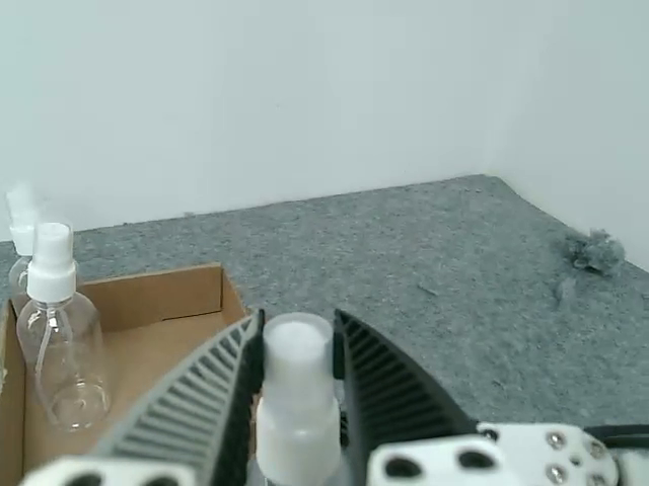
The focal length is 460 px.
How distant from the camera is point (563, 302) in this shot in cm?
52.5

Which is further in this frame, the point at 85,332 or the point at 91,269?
the point at 91,269

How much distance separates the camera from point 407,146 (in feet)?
2.223

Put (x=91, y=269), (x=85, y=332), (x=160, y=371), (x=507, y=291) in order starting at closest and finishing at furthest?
(x=85, y=332)
(x=160, y=371)
(x=91, y=269)
(x=507, y=291)

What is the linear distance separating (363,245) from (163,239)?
0.227 meters

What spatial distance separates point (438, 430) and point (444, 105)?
0.656 m

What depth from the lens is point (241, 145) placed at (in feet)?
1.728

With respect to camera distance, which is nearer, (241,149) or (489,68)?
(241,149)

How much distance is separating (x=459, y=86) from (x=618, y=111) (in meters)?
0.213

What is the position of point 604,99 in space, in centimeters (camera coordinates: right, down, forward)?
(39.0, -20.0, 63.4)

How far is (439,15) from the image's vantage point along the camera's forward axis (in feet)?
1.896

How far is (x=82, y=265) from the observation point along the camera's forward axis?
433 mm

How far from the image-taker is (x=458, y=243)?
0.594 m

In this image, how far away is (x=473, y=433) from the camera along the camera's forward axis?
0.273 feet

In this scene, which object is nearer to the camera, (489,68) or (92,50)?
(92,50)

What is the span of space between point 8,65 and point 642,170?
28.61 inches

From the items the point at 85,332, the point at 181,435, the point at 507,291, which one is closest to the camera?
the point at 181,435

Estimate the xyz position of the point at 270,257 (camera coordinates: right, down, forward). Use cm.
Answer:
(-5.7, 1.4, 49.5)

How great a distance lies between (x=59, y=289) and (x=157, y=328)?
145 mm

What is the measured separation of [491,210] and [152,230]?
1.585 ft

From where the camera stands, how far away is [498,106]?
74.6cm

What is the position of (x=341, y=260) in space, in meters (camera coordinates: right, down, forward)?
(0.021, 0.018, 0.513)

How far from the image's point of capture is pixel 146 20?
407mm
